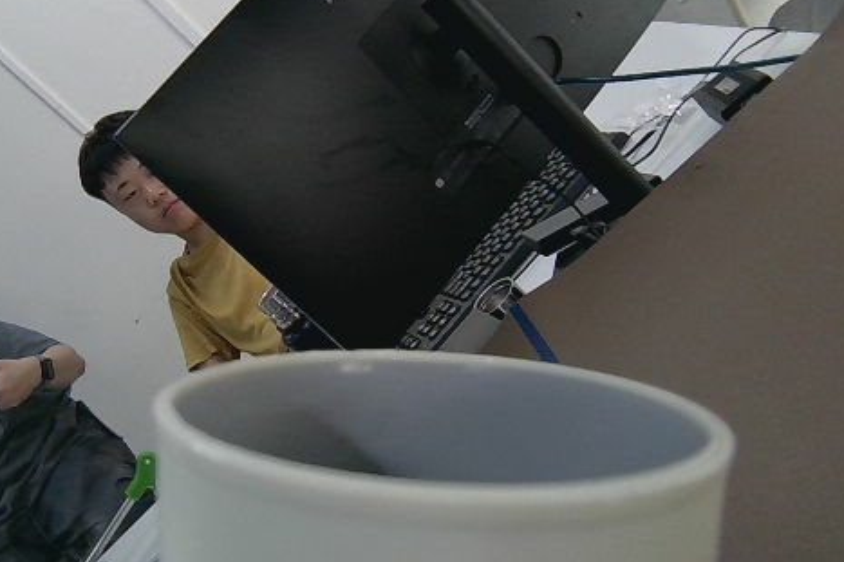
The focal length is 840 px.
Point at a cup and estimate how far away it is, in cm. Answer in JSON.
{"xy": [420, 544], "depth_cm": 8.9}
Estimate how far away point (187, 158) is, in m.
0.713
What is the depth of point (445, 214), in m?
0.799
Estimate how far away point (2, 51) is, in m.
2.445
